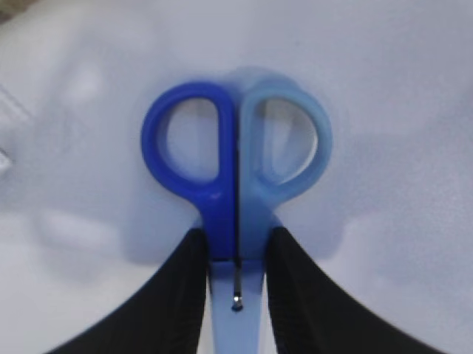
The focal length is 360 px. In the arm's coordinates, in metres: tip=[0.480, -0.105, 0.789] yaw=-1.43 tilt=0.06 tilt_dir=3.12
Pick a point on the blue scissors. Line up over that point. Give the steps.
Blue scissors: at (235, 173)
Going straight down, the gripper lands at: (234, 238)
Gap right in the picture ≈ 0.000 m
Gap up in the picture ≈ 0.028 m
Picture right, in the arm's axes = (cos(yaw), sin(yaw)) = (cos(-1.43), sin(-1.43)) = (0.140, -0.990)
Picture up, in the arm's axes = (-sin(yaw), cos(yaw)) = (0.990, 0.140)
Move = gap right × picture right + gap up × picture up = 0.000 × (0.140, -0.990) + 0.028 × (0.990, 0.140) = (0.028, 0.004) m
New position = tip + move = (0.480, -0.105) + (0.028, 0.004) = (0.508, -0.101) m
Length of the move = √(0.028² + 0.004²) = 0.028 m
Lined up to begin with (within 0.02 m)? 0.028 ≥ 0.02, so no
